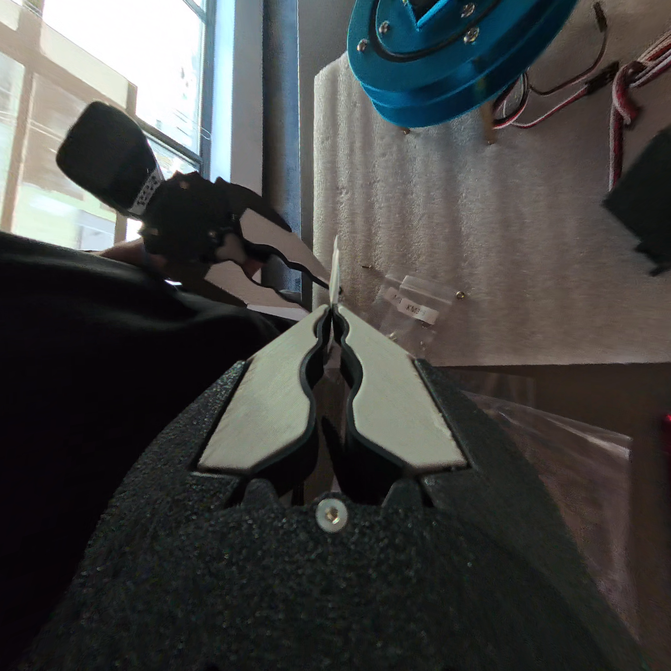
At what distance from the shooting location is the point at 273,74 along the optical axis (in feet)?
7.192

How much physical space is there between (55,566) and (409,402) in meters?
0.246

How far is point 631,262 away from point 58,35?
7.895ft

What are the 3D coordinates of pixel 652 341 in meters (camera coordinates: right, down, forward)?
(0.157, 0.003, 0.139)

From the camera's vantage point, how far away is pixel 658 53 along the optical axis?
138 millimetres

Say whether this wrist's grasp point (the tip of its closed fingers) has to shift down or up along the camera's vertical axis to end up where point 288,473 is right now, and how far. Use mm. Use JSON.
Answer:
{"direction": "down", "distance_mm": 49}

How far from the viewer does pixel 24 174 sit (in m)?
1.280

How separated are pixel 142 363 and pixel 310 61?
0.365 metres

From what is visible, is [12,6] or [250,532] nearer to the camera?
[250,532]

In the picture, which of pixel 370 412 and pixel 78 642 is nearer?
pixel 78 642

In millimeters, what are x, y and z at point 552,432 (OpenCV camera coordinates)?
(122, 54, 159)

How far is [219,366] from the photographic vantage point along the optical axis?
0.278m

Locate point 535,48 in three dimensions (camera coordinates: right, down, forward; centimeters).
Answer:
(9.9, -14.2, 14.0)

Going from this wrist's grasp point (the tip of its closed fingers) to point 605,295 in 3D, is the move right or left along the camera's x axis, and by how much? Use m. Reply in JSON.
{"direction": "right", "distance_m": 0.146}

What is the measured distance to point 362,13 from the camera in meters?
0.176

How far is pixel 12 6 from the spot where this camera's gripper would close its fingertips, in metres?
2.295

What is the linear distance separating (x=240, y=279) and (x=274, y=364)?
0.158 m

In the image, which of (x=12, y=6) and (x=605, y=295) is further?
(x=12, y=6)

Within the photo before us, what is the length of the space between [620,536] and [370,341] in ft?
0.538

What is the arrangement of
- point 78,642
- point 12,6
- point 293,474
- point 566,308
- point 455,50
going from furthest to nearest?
1. point 12,6
2. point 566,308
3. point 455,50
4. point 293,474
5. point 78,642

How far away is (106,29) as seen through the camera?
1.611 meters

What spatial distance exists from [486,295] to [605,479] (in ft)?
0.375

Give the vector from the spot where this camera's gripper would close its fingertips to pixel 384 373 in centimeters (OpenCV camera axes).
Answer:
(1.6, 2.7, -6.3)

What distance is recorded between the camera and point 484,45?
0.131 metres

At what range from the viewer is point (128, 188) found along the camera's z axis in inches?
6.67

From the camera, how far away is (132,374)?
0.229m

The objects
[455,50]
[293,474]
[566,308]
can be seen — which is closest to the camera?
[293,474]
